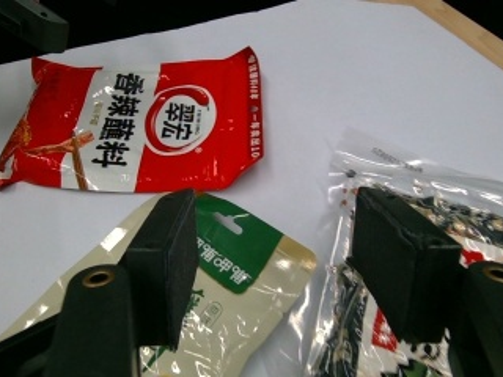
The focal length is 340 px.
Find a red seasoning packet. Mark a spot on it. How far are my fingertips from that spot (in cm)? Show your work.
Where the fingertips would meet: pixel (273, 208), depth ≈ 11.2 cm
Red seasoning packet: pixel (148, 129), depth ≈ 29.9 cm
Ahead = object depth - fingertip depth = 29.9 - 11.2 = 18.7 cm
Right of the fingertips ≈ -9.4 cm
Down from the fingertips ≈ -5.8 cm
Distance = √(ahead² + right² + down²) = √(18.7² + (-9.4)² + (-5.8)²) = 21.7 cm
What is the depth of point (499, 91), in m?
0.327
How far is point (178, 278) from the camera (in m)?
0.077
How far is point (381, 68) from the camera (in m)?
0.352
